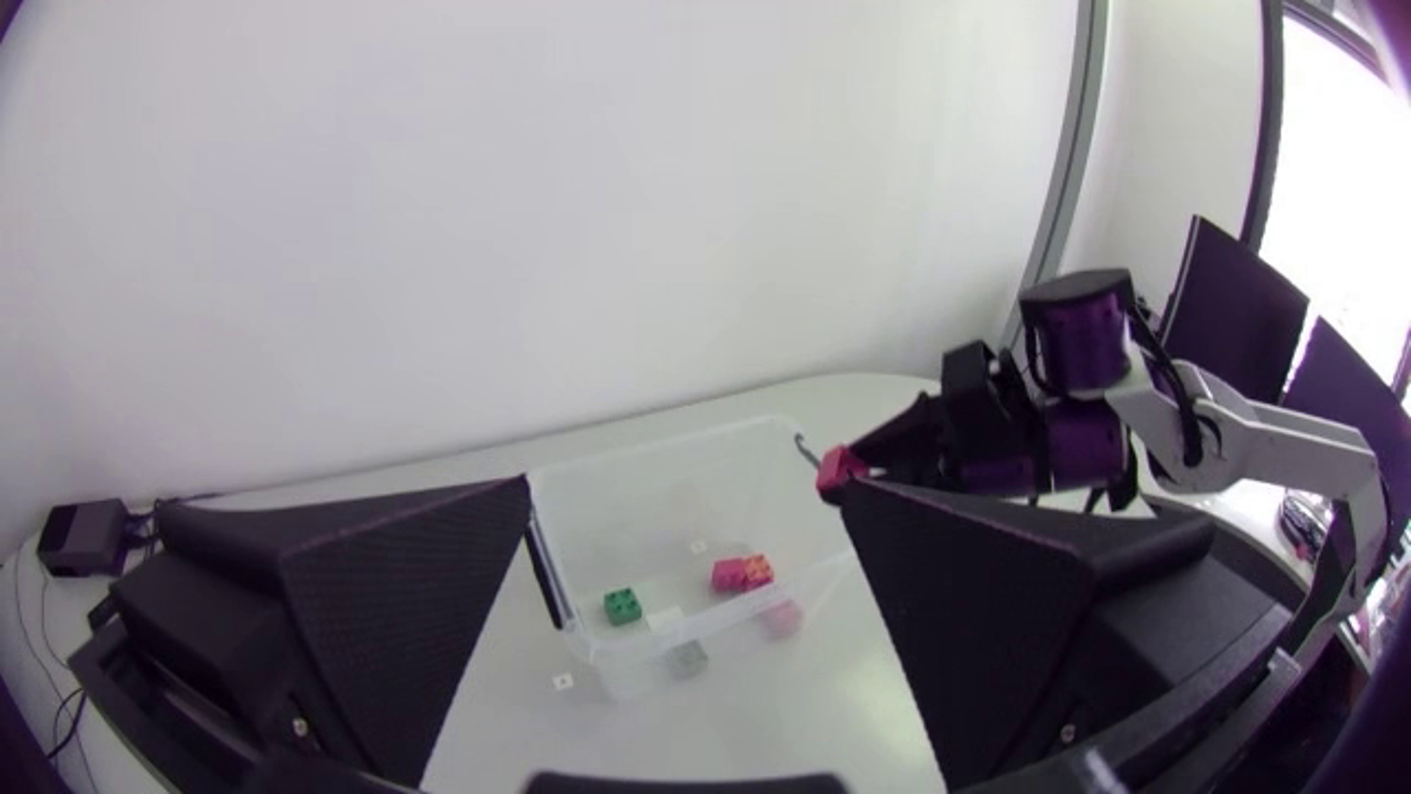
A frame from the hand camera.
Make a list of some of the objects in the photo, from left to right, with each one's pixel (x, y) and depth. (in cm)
- green toy brick: [622, 607], 46.3 cm
- clear plastic bin: [653, 519], 49.1 cm
- pink toy brick: [730, 574], 50.3 cm
- pink toy brick: [757, 572], 51.3 cm
- pink toy brick: [785, 618], 43.4 cm

